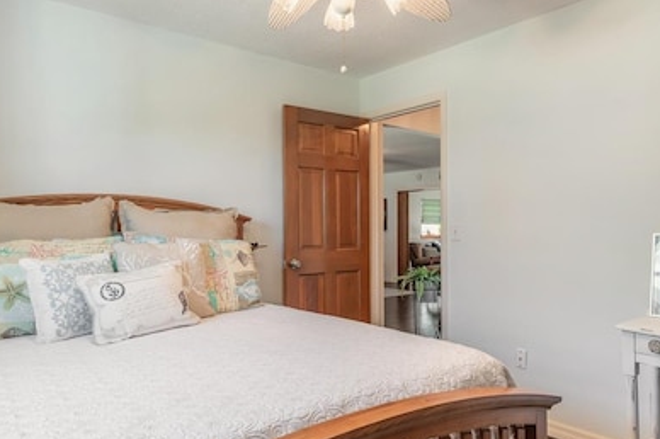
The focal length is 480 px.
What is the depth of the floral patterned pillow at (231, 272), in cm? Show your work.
Edges: (234, 240), (234, 311)
Real size: about 36.3 cm
Size in pixels = 311 - 240 = 71 px
Distance = focal length * real size / size in pixels = 480 * 36.3 / 71 = 245.4 cm
